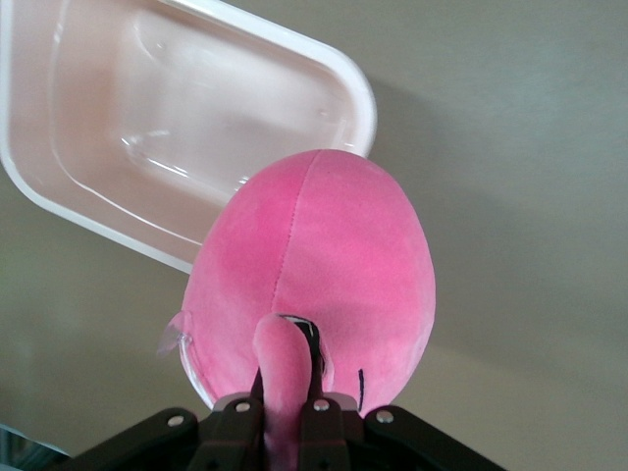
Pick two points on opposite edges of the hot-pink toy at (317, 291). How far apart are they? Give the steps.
Physical size: about 14.2 cm
Opposite edges: (208, 402), (408, 201)
Apparent size = sqrt((408 - 208)^2 + (402 - 201)^2) = 284 px
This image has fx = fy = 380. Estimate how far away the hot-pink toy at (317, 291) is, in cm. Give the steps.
Distance from the camera = focal length * physical size / apparent size = 380 * 14.2 / 284 = 19.0 cm
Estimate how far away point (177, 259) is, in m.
0.380
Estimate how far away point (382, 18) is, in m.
0.391
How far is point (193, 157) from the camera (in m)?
0.480
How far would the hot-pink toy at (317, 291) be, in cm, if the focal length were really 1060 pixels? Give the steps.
Distance from the camera = focal length * physical size / apparent size = 1060 * 14.2 / 284 = 53.0 cm
